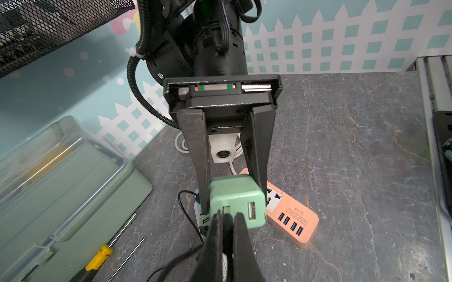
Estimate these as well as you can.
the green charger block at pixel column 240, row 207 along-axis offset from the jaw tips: 0.7 inches.
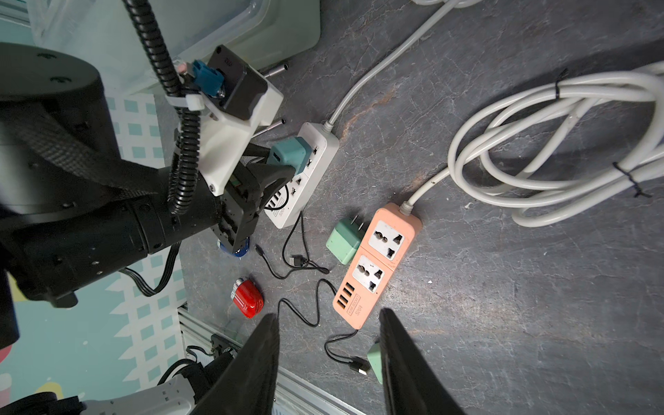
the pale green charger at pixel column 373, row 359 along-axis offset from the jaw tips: 4.9 inches.
